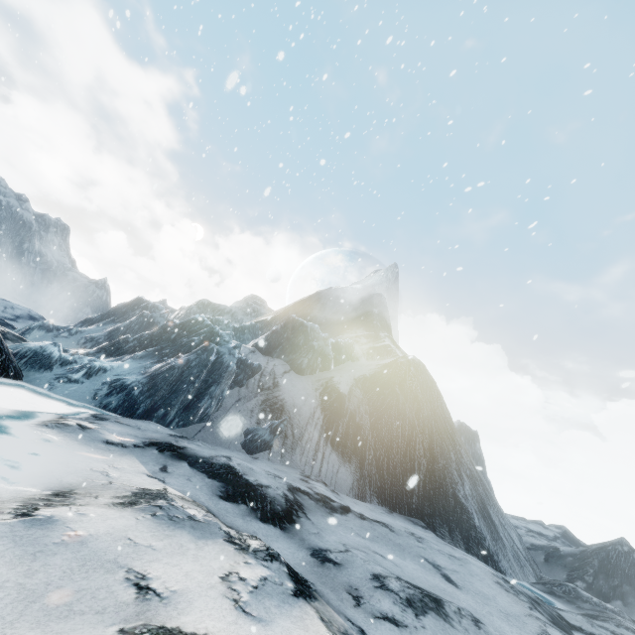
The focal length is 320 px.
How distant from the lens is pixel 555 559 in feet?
71.8

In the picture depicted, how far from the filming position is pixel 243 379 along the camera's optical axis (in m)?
19.2

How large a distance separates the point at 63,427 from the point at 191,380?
7.85m

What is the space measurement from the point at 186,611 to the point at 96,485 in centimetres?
362

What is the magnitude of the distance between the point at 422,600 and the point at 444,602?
803 mm

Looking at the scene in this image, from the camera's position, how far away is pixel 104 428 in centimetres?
882

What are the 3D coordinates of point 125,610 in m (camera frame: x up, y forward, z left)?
(-2.37, 2.57, 1.55)

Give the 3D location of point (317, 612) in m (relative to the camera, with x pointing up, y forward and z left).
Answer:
(-3.40, 3.66, 0.01)

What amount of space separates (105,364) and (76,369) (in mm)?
1396

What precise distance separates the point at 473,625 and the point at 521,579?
522 inches

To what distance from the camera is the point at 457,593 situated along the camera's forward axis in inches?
302

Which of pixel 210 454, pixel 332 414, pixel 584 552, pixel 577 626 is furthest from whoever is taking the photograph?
pixel 584 552

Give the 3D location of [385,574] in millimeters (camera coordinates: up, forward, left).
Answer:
(-5097, 6285, -1345)

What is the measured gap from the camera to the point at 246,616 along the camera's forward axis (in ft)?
9.76

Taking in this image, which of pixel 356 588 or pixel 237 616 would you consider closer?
pixel 237 616

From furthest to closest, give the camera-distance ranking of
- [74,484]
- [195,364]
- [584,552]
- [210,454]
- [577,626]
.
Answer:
[584,552] → [195,364] → [577,626] → [210,454] → [74,484]

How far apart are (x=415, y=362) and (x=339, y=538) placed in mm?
18076

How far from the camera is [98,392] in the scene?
1273 centimetres

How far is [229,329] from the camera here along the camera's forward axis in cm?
3519

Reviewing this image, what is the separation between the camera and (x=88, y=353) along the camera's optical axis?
15.6 m

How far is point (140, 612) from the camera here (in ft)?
8.50

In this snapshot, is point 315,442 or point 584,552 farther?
point 584,552
